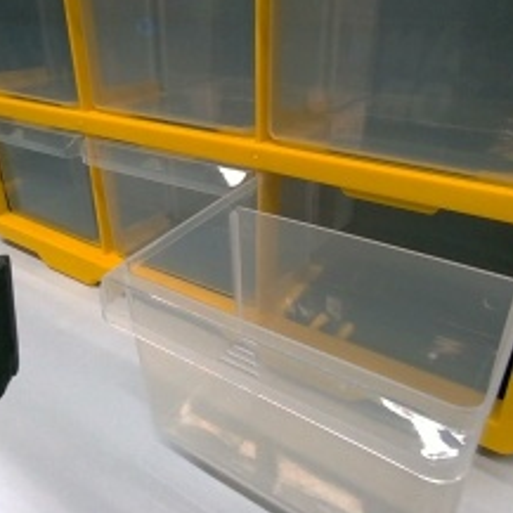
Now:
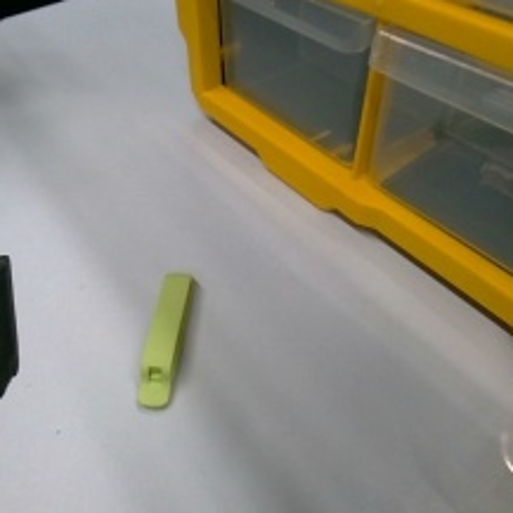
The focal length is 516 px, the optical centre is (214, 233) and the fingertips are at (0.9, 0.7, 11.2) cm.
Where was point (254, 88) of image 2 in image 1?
[36, 211]
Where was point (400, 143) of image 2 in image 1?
[139, 225]
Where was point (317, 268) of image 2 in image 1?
[82, 322]
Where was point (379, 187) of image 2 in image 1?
[124, 256]
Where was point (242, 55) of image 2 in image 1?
[23, 188]
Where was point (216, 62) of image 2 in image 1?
[1, 194]
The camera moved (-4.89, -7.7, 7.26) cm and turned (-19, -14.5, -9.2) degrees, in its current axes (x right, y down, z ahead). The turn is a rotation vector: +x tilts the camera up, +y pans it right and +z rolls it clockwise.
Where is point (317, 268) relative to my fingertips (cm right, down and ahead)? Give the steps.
Match in image 1: (82, 322)
Lens distortion: small
Corrected for the turn = (82, 322) rotated by (19, 14.5, 9.2) degrees = (217, 138)
Disparity in y = 138 − 268 = -130 px
Pixels from centre = 138 − 233 = -95 px
Depth = (focal length × move down − pixels from centre × move ahead) / disparity = (516 × (-7.7) − (-95) × 7.26) / (-130) = (-3973.2 − (-689.7)) / (-130) = -3283.5 / (-130) = 25.3 cm
Right of the camera = (x − centre x) × depth / focal length = (317 − 214) × 25.3 / 516 = 5.1 cm
Down from the camera = (y − centre y) × depth / focal length = (268 − 233) × 25.3 / 516 = 1.7 cm
From the fingertips = (right, down, depth) − fingertips = (5.1, 1.7, 25.3) − (0.9, 0.7, 11.2) = (4.2, 1.0, 14.1) cm
Would the fingertips close on that exact spot? no
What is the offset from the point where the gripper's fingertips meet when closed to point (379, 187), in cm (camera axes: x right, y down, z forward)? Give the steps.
Match in image 1: (124, 256)
Lens distortion: small
Corrected for the turn = (124, 256) rotated by (19, 14.5, 9.2) degrees = (267, 77)
Disparity in x = 267 − 379 = -112 px
Pixels from centre = 267 − 214 = 53 px
Depth = (focal length × move right − pixels from centre × move ahead) / disparity = (516 × (-4.89) − 53 × 7.26) / (-112) = (-2523.24 − 384.78) / (-112) = -2908.02 / (-112) = 26.0 cm
Right of the camera = (x − centre x) × depth / focal length = (379 − 214) × 26.0 / 516 = 8.3 cm
Down from the camera = (y − centre y) × depth / focal length = (187 − 233) × 26.0 / 516 = -2.3 cm
From the fingertips = (right, down, depth) − fingertips = (8.3, -2.3, 26.0) − (0.9, 0.7, 11.2) = (7.4, -3.0, 14.8) cm
Would the fingertips close on that exact spot? no
